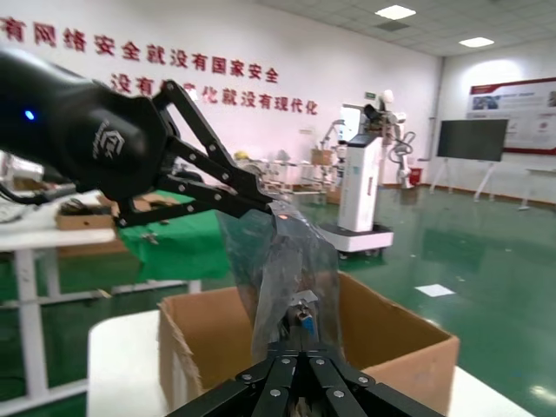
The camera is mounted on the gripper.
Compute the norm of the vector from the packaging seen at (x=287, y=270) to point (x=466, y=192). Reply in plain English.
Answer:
Close to 7.72 meters.
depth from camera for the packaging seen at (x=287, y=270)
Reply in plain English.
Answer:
Approximately 0.17 meters.
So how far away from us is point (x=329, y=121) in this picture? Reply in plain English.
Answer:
Around 6.52 meters.
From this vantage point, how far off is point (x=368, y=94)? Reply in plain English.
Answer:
Roughly 6.74 meters from the viewpoint.
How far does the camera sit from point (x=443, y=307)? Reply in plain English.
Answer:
I'd say 2.44 meters.
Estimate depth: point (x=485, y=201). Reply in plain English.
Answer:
It's about 6.42 meters away.
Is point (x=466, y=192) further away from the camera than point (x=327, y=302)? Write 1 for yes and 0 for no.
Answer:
1
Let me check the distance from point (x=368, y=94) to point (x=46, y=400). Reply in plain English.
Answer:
My estimate is 6.77 meters.
